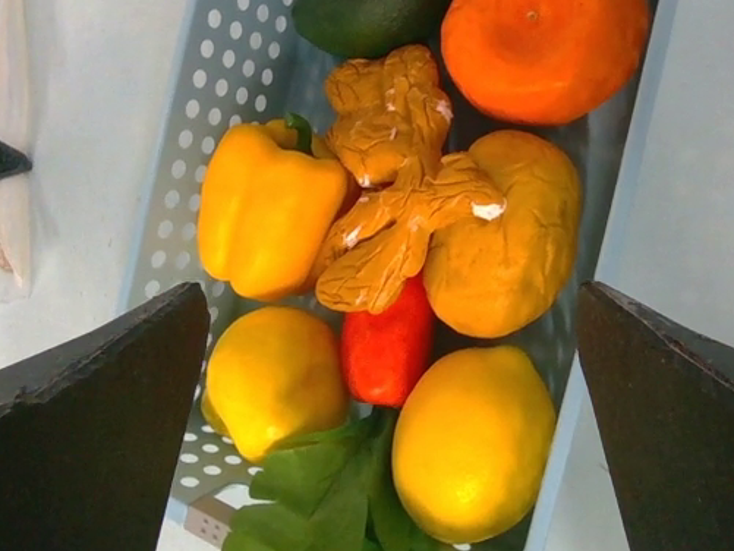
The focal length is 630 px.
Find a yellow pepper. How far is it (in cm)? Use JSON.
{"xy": [276, 183], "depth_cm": 27.9}
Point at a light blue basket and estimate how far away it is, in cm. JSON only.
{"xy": [251, 69], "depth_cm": 33.0}
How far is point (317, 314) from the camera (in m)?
0.333
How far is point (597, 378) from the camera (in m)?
0.133
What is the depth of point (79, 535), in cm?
8.9
